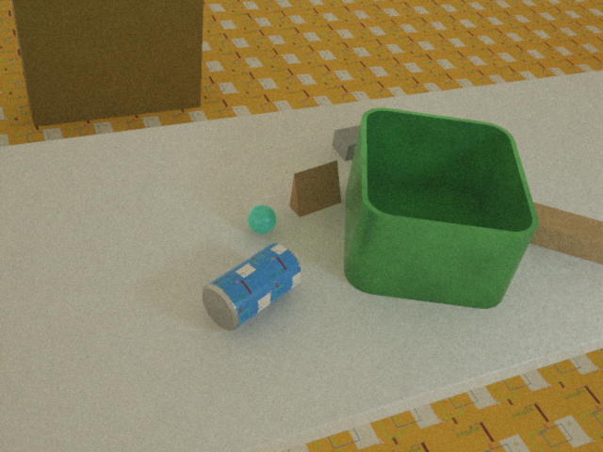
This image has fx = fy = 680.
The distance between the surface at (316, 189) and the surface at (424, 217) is 0.176 m.
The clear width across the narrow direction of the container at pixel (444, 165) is 0.216 m.
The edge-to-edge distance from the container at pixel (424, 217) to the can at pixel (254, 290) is 0.075 m.
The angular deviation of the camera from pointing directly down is 48°.
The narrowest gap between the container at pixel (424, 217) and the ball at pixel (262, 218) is 0.104 m.
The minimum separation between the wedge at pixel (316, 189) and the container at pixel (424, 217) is 0.006 m.
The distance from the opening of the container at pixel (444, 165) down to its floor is 0.133 m.
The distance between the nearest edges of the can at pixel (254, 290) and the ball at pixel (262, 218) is 0.058 m.
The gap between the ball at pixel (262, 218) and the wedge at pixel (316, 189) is 0.047 m.
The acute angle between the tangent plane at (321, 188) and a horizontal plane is 66°.
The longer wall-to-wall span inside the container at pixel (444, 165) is 0.242 m.
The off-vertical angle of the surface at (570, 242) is 0°.
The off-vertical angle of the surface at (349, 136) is 90°.
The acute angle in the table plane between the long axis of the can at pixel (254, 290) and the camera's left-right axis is 47°.
